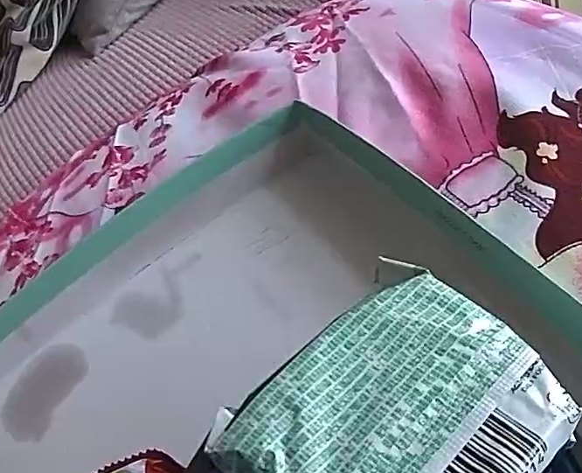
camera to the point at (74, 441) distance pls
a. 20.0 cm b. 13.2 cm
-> a
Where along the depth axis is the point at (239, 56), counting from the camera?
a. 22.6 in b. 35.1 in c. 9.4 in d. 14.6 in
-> d
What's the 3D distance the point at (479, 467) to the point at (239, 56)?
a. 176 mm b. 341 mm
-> b
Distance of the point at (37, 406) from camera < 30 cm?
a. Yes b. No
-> a
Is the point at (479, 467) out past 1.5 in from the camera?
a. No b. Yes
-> b
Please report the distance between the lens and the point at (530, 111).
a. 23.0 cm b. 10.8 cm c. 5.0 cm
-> a
